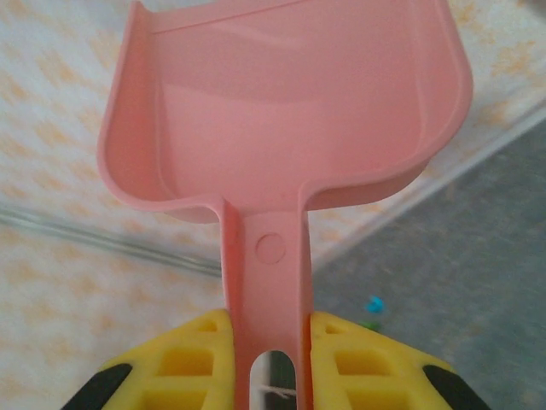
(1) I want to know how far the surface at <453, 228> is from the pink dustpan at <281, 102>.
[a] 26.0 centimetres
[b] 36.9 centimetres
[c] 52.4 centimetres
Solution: c
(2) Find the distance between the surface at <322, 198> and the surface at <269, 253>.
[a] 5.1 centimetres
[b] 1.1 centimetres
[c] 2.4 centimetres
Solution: c
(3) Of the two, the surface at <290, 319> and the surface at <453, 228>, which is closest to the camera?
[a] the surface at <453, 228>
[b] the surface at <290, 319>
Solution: b
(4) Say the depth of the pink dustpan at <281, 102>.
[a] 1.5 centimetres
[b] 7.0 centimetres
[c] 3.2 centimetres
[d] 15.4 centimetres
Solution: d
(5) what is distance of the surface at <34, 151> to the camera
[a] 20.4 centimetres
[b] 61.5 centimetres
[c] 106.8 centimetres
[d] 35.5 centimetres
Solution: b
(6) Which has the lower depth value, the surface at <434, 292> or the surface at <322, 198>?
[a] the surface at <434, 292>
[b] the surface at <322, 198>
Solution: b
